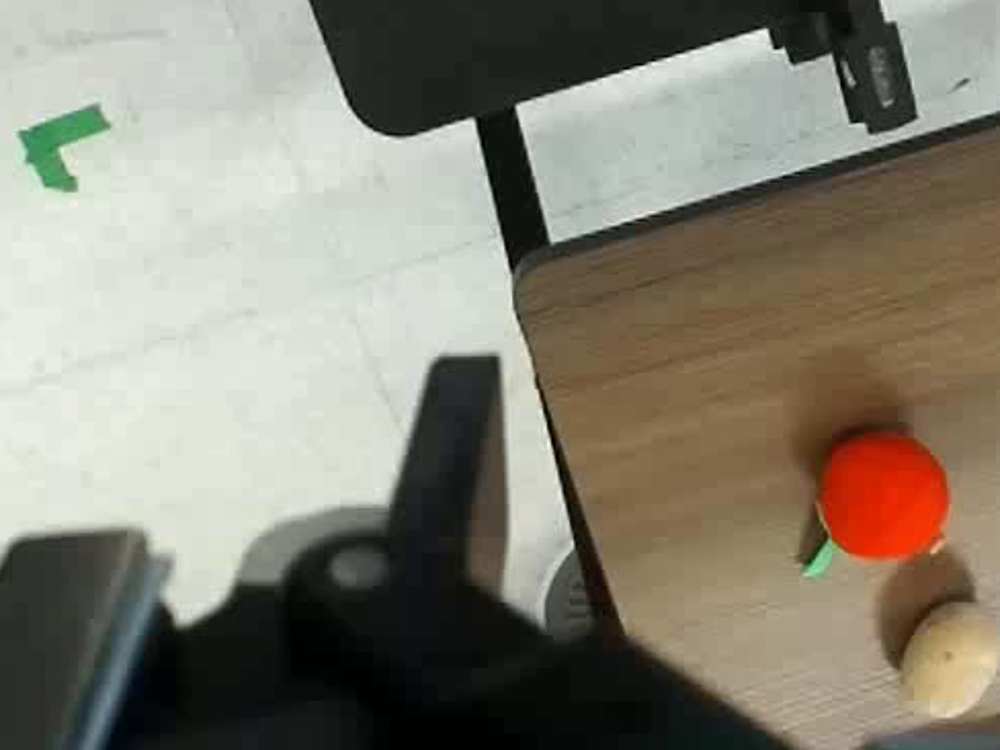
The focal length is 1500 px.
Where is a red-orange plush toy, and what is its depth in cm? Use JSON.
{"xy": [888, 478], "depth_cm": 62.6}
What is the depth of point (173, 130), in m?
1.28
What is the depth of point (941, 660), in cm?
67.7
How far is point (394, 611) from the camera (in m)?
0.11
